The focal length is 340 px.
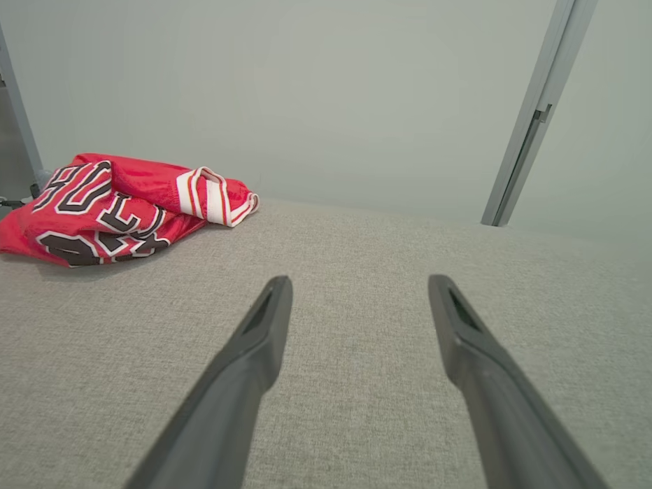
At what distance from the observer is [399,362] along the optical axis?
0.739ft

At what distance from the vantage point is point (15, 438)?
18.4 centimetres

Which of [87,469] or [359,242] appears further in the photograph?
[359,242]

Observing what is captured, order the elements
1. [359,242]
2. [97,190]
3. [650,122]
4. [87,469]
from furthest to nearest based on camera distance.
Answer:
[650,122] → [359,242] → [97,190] → [87,469]

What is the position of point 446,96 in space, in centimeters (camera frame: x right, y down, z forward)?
(21.9, -27.0, 60.8)

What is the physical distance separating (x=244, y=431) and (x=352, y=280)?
233 mm

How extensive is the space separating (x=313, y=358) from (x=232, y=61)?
1.890 ft

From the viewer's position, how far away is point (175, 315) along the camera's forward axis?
0.259 meters

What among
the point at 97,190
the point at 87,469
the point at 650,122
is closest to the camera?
the point at 87,469

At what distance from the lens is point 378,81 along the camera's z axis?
609 mm

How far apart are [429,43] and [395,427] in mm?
598

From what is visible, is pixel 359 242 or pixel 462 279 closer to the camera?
pixel 462 279

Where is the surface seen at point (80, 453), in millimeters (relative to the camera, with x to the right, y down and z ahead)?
(-119, 102, 178)

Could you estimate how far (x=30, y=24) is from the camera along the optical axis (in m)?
0.611

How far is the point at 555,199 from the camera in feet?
2.262

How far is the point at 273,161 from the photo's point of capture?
0.713m

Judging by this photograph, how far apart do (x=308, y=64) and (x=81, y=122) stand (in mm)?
457

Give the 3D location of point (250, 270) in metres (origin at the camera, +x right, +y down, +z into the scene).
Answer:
(-0.063, 0.023, 0.307)

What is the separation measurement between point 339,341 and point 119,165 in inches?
9.35

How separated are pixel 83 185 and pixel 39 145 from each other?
0.629 metres

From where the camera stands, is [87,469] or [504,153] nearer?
[87,469]

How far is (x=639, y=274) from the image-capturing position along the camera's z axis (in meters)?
0.348

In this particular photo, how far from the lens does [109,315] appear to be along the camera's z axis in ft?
0.847
